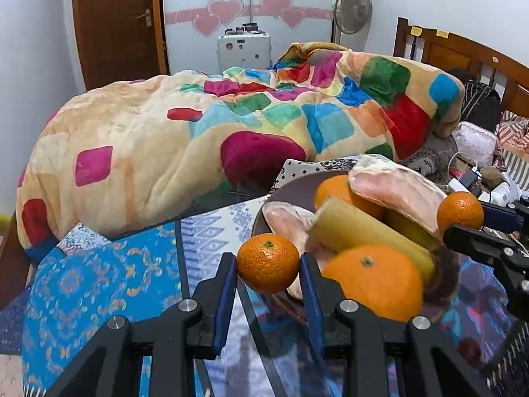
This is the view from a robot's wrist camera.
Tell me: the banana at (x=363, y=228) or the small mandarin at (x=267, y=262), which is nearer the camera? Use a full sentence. Comparing the banana at (x=363, y=228) with the small mandarin at (x=267, y=262), the nearer to the camera is the small mandarin.
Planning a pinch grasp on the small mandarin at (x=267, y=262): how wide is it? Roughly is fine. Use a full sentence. The small mandarin at (x=267, y=262) measures 31 mm across.
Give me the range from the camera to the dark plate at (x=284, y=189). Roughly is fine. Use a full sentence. From the viewpoint of this photo, the dark plate at (x=284, y=189) is 247 mm away.
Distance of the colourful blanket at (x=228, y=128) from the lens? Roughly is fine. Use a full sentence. The colourful blanket at (x=228, y=128) lies at roughly 397 mm from the camera.
